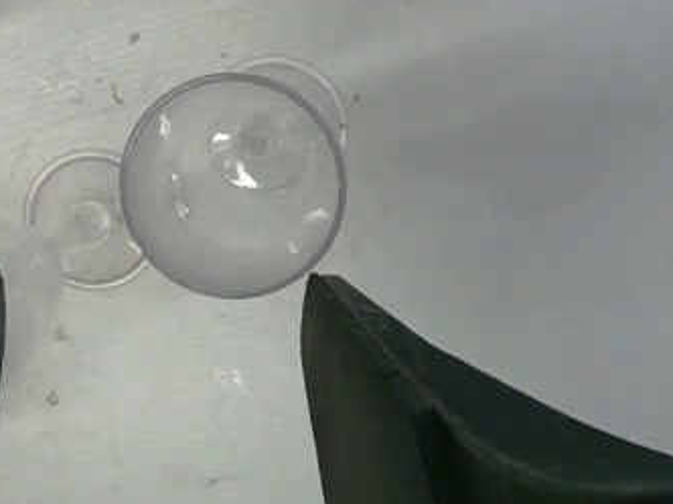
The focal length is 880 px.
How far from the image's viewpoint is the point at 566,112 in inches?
16.28

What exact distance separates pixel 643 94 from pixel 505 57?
2.40 inches

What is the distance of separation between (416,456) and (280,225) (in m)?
0.12

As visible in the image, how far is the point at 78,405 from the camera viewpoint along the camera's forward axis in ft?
1.43

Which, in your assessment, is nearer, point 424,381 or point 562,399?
point 424,381

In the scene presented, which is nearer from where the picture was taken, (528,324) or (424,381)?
(424,381)

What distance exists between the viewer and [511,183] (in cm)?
41.9

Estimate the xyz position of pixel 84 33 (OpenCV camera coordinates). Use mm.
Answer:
(-119, -104, 399)

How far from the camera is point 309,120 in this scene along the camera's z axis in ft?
0.66

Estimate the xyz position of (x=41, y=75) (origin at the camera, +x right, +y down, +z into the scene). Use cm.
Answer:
(-14.1, -8.4, 40.2)

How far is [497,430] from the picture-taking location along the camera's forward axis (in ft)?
0.28

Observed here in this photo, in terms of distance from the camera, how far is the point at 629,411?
0.44 meters

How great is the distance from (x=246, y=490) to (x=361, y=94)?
0.20 meters

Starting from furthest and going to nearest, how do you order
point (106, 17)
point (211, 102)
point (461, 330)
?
point (461, 330) → point (106, 17) → point (211, 102)

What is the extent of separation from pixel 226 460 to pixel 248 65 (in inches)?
7.61

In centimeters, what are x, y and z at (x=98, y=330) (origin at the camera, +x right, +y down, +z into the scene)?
(-11.8, 4.0, 42.8)

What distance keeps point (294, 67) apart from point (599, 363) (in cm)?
19.4

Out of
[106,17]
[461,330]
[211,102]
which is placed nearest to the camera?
[211,102]

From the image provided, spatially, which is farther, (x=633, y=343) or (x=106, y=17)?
(x=633, y=343)

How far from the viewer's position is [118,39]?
0.40 metres

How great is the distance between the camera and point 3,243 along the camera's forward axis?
0.42 metres

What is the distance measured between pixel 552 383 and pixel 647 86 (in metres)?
0.14

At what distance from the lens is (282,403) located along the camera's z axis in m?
0.44
